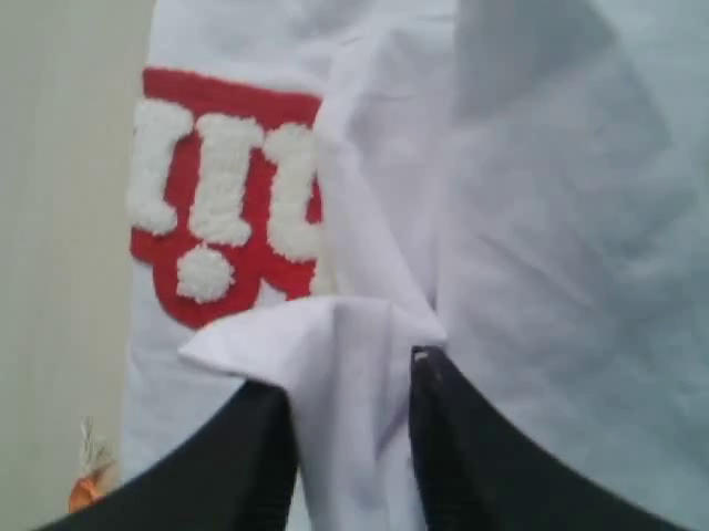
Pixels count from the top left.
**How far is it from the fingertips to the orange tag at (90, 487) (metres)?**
0.20 m

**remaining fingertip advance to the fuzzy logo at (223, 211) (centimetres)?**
8 cm

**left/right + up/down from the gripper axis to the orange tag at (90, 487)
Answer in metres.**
0.12 m to the left, then 0.12 m down

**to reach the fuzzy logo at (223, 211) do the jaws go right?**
Nope

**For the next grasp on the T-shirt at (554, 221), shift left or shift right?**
Right

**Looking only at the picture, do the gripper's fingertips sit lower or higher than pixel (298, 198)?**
Lower

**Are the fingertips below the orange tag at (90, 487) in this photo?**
Nope

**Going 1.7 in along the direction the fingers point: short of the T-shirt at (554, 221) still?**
Nope

